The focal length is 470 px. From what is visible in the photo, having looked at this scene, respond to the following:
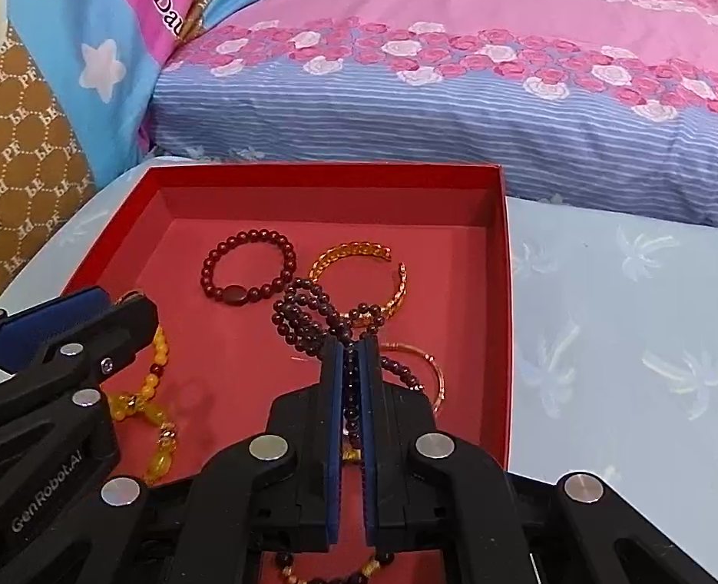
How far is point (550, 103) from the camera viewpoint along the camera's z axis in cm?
32.0

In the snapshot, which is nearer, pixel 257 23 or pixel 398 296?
pixel 398 296

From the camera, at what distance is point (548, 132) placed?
314mm

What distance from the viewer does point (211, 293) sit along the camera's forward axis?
287 millimetres

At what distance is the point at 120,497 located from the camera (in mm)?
65

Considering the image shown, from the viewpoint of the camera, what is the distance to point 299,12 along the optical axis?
496 millimetres

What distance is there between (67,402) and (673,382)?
0.257 meters

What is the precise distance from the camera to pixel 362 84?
0.361m

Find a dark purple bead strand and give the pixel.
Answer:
(307, 313)

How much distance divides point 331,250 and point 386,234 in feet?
0.125

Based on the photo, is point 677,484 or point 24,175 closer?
point 677,484

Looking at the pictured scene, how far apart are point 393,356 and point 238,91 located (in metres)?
0.292

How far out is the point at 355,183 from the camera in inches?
11.26

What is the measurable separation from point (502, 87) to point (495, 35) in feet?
0.368

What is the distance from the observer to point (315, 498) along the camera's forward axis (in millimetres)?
74

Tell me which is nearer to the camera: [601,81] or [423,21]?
[601,81]

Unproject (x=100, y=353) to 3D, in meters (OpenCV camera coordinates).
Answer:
(-0.074, 0.019, 0.122)

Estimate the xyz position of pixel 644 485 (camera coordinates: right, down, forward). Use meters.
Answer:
(0.131, 0.093, 0.179)
